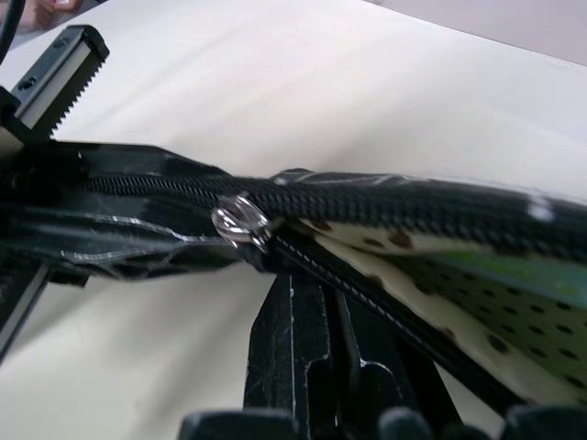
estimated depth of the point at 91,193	8.6 centimetres
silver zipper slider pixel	240,224
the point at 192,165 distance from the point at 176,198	1.7 centimetres
